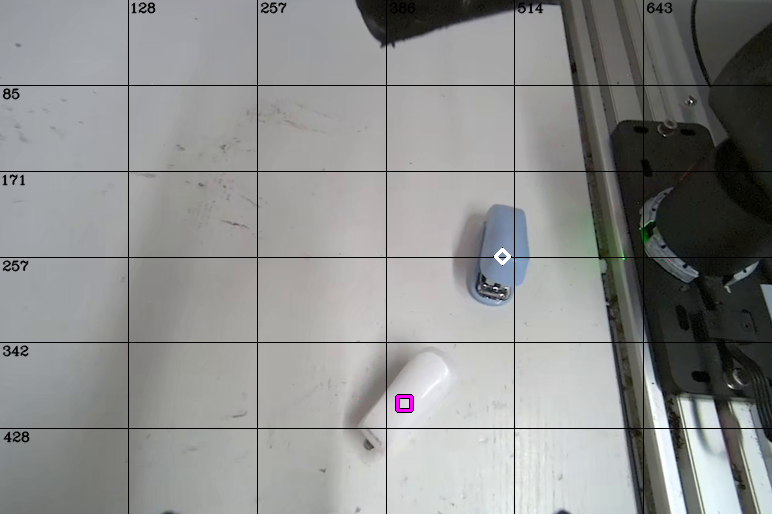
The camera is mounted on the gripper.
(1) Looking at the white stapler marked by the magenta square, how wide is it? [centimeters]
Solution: Around 2.3 cm across.
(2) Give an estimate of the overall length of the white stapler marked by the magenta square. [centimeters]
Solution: It measures roughly 5.8 cm.
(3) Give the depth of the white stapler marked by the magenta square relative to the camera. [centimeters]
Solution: Roughly 20.3 cm.
